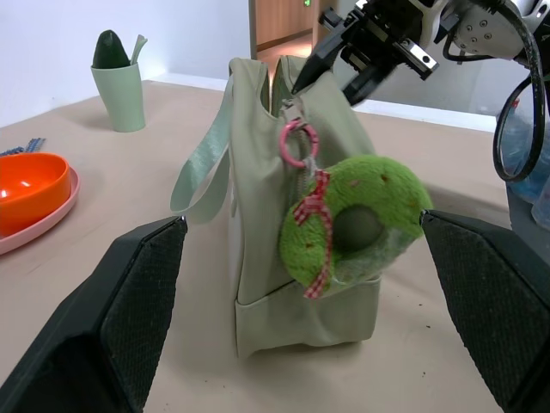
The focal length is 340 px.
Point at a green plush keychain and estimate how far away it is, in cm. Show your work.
Position in the image: (357, 227)
Opposite edges: (289, 273), (408, 168)
Size in pixels = sqrt((408 - 289)**2 + (273 - 168)**2) = 159 px
True size ~ 7.0 cm
Distance from the camera = focal length * true size / size in pixels = 340 * 7.0 / 159 = 15.0 cm
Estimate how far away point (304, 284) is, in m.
0.158
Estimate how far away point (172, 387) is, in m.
0.210
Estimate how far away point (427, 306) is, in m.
0.257
